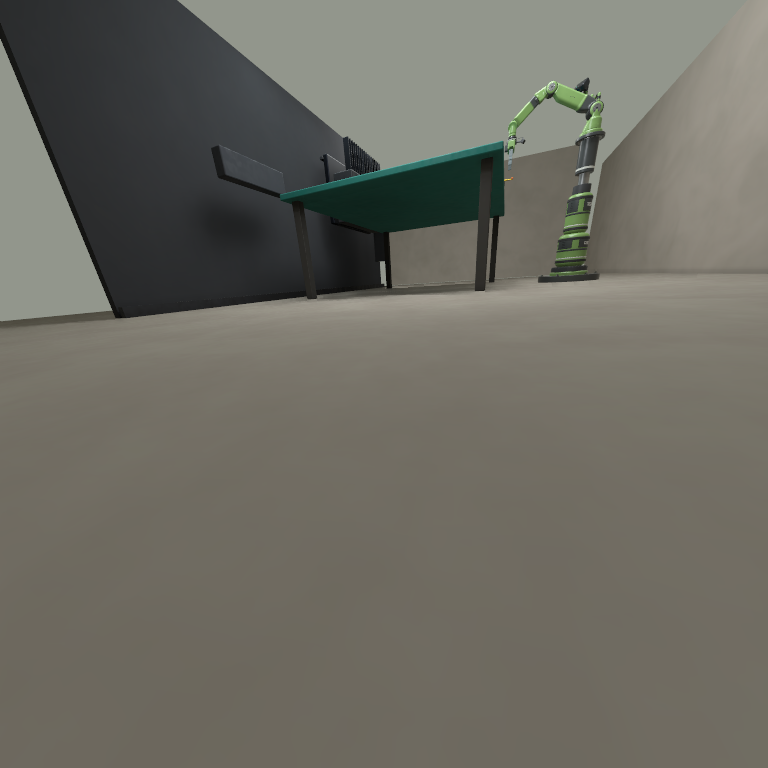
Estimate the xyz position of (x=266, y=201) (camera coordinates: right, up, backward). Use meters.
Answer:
(-1.041, 1.617, -2.391)

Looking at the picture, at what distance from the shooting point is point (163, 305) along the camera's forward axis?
5.499 feet

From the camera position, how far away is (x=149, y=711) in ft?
0.22

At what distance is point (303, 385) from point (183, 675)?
9.00 inches

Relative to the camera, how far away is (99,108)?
139.5 centimetres

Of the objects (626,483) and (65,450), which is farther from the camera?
(65,450)

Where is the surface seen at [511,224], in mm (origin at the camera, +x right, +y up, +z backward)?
(2325, 2909, -4920)

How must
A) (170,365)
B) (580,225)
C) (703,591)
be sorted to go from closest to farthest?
(703,591) < (170,365) < (580,225)

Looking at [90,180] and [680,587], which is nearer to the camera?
[680,587]

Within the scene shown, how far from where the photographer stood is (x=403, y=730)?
63 millimetres

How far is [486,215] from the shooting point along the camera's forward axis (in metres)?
1.54

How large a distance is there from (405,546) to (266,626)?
0.169 ft

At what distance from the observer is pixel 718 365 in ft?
0.86

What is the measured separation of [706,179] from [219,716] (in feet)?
11.05

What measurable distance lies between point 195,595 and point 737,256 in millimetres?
2784

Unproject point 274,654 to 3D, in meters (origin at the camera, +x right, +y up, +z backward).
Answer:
(-0.031, -0.078, -0.077)

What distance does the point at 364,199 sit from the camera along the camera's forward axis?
2.03 metres

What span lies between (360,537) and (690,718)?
0.311 feet

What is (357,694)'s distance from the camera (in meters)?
0.07

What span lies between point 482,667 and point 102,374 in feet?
1.77

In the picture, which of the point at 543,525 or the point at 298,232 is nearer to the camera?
the point at 543,525

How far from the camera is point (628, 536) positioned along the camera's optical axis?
10.4 cm

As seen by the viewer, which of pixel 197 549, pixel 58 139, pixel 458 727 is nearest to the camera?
pixel 458 727
